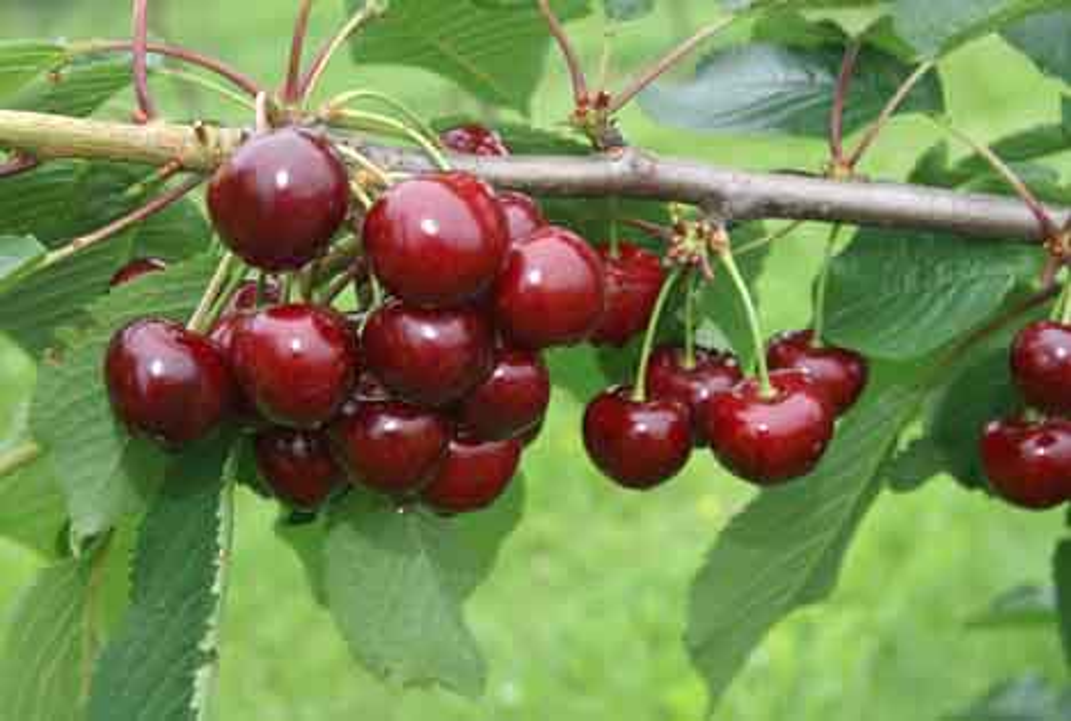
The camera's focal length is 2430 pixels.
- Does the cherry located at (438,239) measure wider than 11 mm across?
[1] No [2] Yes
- [2]
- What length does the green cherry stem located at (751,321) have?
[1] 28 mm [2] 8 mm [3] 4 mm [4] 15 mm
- [1]
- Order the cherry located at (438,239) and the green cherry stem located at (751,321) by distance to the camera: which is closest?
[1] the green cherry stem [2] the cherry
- [2]
